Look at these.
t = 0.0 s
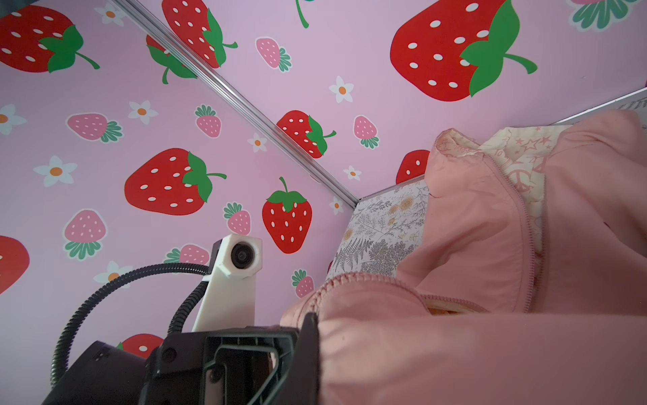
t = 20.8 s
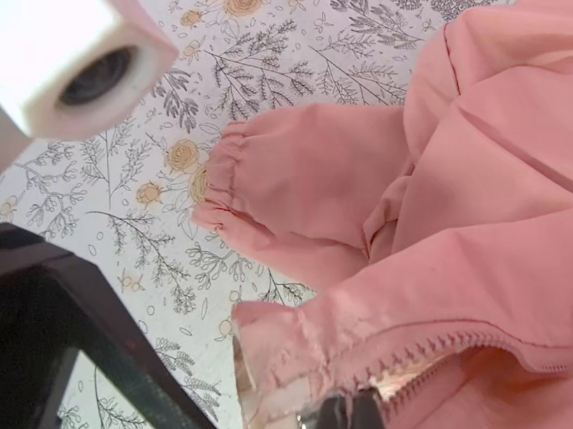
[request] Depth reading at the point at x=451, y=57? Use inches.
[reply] 12.6 inches
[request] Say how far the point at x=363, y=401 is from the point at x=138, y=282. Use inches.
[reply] 13.0 inches
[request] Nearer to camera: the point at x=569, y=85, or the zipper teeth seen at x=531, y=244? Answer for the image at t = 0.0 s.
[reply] the zipper teeth seen at x=531, y=244
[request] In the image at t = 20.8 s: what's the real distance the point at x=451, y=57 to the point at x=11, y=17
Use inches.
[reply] 11.6 inches
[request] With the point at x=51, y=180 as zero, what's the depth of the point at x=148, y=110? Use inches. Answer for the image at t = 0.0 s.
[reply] 4.8 inches
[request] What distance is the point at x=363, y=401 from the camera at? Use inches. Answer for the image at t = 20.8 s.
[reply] 3.5 inches
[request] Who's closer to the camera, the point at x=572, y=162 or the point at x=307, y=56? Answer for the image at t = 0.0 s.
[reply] the point at x=572, y=162
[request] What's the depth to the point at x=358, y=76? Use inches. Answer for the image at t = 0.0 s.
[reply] 20.0 inches
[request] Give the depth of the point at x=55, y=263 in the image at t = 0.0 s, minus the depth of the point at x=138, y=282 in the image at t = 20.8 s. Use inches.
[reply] 2.9 inches
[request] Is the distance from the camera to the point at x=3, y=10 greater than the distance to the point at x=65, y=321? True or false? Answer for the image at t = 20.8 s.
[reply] false
